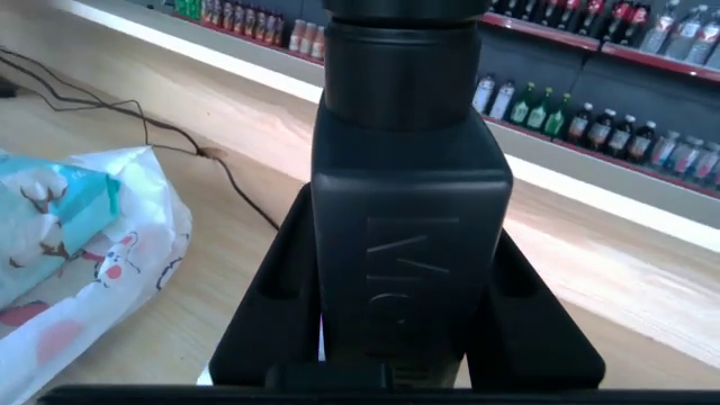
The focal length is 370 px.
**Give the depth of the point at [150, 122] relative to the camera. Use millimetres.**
595mm

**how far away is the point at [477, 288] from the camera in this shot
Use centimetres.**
7.6cm

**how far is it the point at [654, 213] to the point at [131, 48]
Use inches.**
30.0in

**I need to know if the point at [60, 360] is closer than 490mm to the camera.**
Yep

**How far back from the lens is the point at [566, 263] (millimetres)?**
436mm

